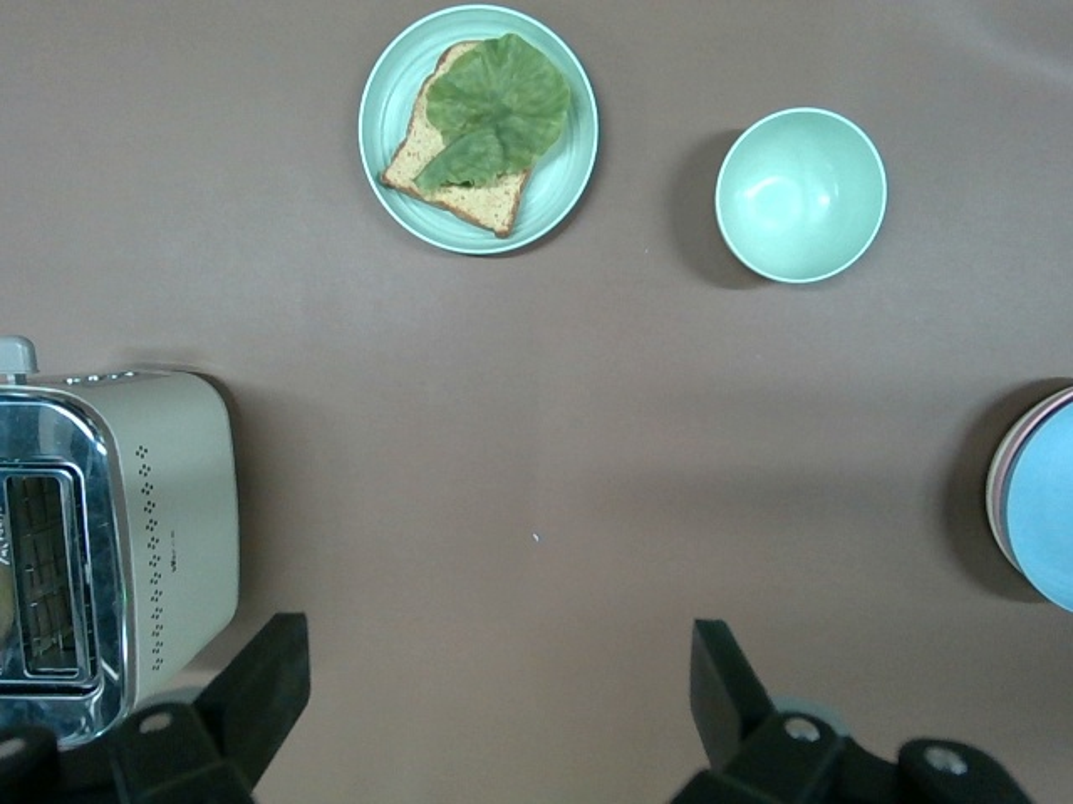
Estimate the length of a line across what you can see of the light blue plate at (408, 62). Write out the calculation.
Real size ≈ 19.9 cm
Opposite edges: (357, 129), (597, 129)
Size in pixels = 597 − 357 = 240 px
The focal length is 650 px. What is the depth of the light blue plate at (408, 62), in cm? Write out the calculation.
Depth = focal length × real size ÷ size in pixels = 650 × 19.9 ÷ 240 = 53.9 cm
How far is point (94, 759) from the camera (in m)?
0.104
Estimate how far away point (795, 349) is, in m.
0.576
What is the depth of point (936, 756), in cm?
9.9
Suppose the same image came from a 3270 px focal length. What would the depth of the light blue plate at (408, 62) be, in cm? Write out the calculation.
Depth = focal length × real size ÷ size in pixels = 3270 × 19.9 ÷ 240 = 271.1 cm
